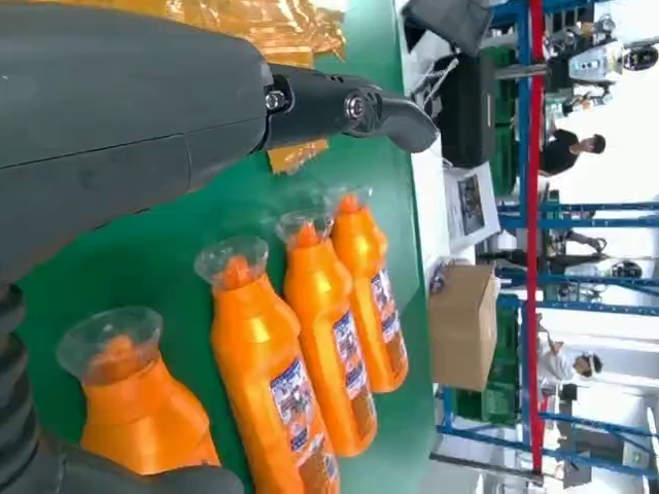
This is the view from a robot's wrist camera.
How big is the depth gap between the surface at <325, 447> and the surface at <164, 425>?
A. 17 centimetres
B. 24 centimetres
A. 17 centimetres
How big is the depth gap between the surface at <136, 223> and the surface at <102, 354>?
A. 5 centimetres
B. 10 centimetres
C. 7 centimetres
D. 15 centimetres
C. 7 centimetres
How big is the depth gap between the surface at <285, 48> and the surface at <178, 407>?
A. 36 centimetres
B. 64 centimetres
C. 11 centimetres
D. 20 centimetres
D. 20 centimetres
In this picture, how far from the camera is the surface at <241, 309>?
A. 36 centimetres
B. 69 centimetres
A. 36 centimetres
